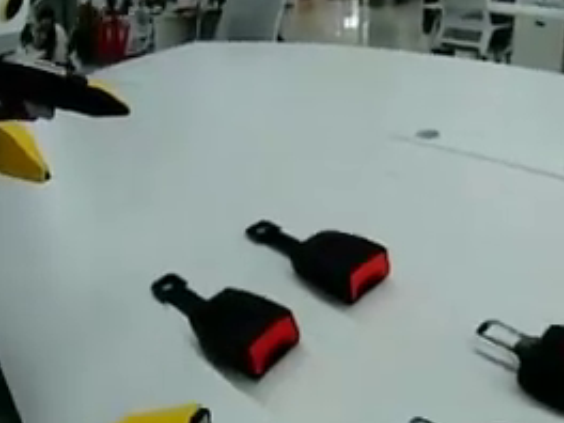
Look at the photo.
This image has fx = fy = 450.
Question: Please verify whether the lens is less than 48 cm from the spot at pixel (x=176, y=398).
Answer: yes

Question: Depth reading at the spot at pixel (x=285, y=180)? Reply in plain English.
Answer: The camera is 58.7 cm from the spot at pixel (x=285, y=180).

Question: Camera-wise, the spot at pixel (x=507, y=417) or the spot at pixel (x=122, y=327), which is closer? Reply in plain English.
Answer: The spot at pixel (x=507, y=417).

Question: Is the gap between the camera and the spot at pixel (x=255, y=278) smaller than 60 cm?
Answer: yes

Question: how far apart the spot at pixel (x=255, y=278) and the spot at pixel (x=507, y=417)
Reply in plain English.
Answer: Around 24.7 cm, point to point.

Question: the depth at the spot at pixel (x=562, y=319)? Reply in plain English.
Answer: Roughly 28.7 cm.

